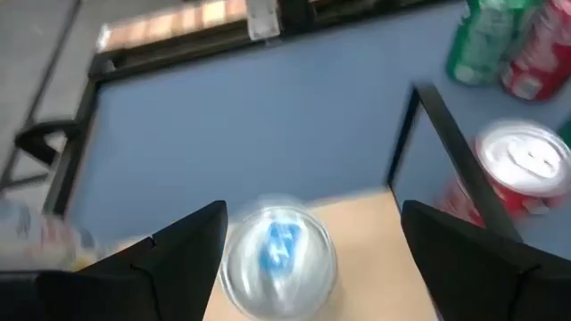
fingers to the green can at column 494, row 26 forward along the gripper's axis (inches) = 9.6
the red can at column 536, row 74 along-axis offset from the jaw tips (inches) = 9.5
lateral gap from the jaws to the green can at column 494, row 26 (inches; count right as positive) = 8.4
side shift to align with the red can at column 536, row 74 (inches; positive means right) = 10.6
